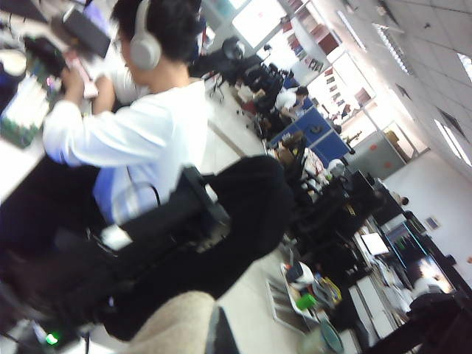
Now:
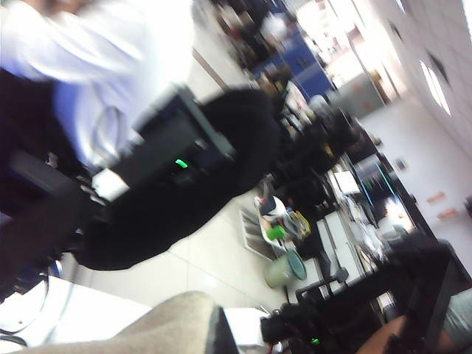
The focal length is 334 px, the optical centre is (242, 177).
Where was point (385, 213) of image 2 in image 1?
[420, 276]
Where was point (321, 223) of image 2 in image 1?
[353, 290]
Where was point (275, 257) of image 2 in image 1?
[308, 330]
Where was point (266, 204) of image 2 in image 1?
[292, 270]
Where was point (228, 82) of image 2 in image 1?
[247, 152]
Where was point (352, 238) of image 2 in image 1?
[388, 305]
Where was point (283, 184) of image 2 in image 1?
[309, 250]
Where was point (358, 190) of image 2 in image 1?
[388, 252]
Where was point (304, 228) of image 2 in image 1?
[336, 295]
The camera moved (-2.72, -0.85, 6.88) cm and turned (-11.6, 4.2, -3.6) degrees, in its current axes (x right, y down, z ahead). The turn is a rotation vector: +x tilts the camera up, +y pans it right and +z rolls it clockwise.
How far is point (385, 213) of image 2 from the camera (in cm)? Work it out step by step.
Same point in image 1: (420, 276)
Lens distortion: small
With the camera's turn undone = (420, 276) rotated by (11.6, -4.2, 3.6) degrees = (379, 213)
Disparity in x = 379 - 385 = -6 px, too small to triangulate
Estimated depth ≈ 345.9 cm
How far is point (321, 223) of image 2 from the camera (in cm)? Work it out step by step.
Same point in image 1: (353, 290)
Lens distortion: small
With the camera's turn undone = (353, 290) rotated by (11.6, -4.2, 3.6) degrees = (317, 223)
Disparity in x = 317 - 321 = -4 px, too small to triangulate
Estimated depth ≈ 337.8 cm
